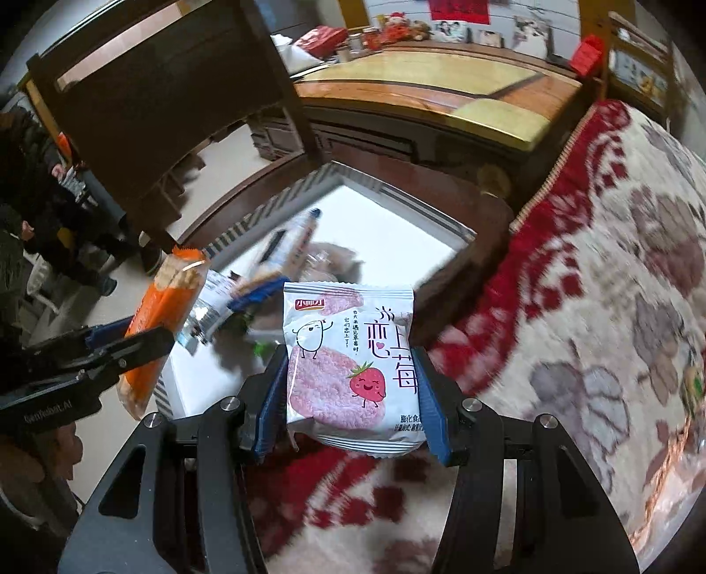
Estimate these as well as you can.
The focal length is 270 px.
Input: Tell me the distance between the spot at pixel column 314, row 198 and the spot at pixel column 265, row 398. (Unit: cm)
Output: 31.6
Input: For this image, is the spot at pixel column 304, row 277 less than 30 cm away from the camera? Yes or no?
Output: Yes.
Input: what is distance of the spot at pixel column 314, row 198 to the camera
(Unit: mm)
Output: 353
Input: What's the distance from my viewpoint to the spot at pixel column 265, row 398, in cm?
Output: 8.0
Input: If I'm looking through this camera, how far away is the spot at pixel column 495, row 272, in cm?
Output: 25.3
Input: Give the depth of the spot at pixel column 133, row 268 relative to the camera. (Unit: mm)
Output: 1201
